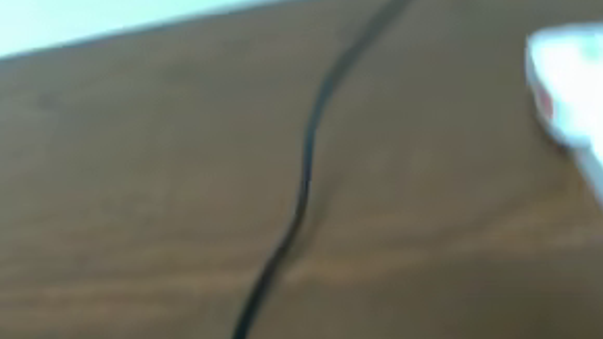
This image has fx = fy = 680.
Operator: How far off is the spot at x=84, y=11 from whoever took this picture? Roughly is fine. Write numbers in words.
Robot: six hundred two millimetres
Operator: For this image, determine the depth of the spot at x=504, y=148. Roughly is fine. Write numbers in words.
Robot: three hundred sixty-five millimetres
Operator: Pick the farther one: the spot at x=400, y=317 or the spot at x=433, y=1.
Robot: the spot at x=433, y=1
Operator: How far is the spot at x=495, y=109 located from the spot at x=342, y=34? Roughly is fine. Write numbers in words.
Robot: one hundred sixty-two millimetres
